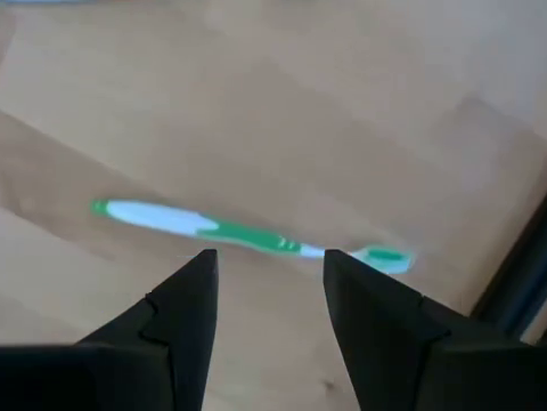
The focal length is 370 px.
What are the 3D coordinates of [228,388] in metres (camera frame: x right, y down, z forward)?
(-0.028, 0.114, 0.228)

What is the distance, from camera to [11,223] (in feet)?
0.626

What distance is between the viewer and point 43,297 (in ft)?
0.656

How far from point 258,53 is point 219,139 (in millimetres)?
52

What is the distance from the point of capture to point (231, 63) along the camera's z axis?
0.200m

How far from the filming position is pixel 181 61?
19.5 cm

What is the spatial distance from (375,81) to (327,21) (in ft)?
0.141

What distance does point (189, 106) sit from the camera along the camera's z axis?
19.9cm

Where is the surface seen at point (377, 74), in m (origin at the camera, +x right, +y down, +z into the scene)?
(0.059, -0.075, 0.215)

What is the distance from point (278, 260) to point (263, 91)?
98 mm

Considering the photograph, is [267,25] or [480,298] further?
[480,298]

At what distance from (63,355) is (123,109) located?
7.26 inches

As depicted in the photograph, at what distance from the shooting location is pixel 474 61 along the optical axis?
8.83 inches

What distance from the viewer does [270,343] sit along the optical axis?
0.749 feet

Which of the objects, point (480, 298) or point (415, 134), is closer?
point (415, 134)

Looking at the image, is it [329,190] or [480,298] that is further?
[480,298]

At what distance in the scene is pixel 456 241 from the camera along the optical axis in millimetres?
240
